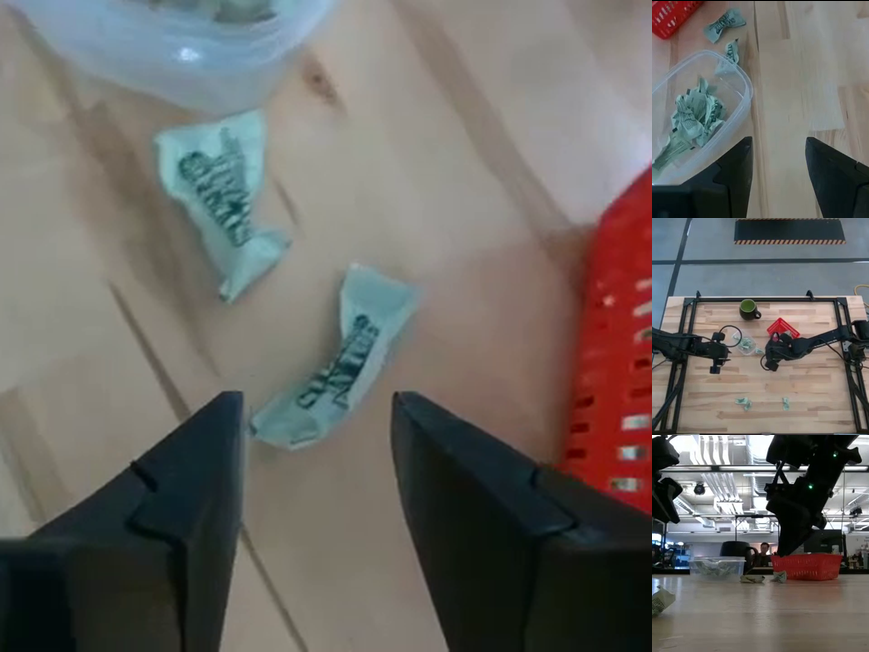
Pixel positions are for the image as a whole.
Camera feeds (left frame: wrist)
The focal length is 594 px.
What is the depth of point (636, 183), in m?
0.158
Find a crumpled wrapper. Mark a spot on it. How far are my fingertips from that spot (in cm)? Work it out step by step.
Where the fingertips would meet: at (333, 422), depth ≈ 10.9 cm
Crumpled wrapper: at (338, 363), depth ≈ 15.6 cm
Ahead = object depth - fingertip depth = 15.6 - 10.9 = 4.7 cm
Right of the fingertips ≈ 0.6 cm
Down from the fingertips ≈ -0.8 cm
Straight-line distance = sqrt(ahead^2 + right^2 + down^2) = sqrt(4.7^2 + 0.6^2 + (-0.8)^2) = 4.8 cm
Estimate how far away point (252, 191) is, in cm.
16.4
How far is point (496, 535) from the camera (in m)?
0.072
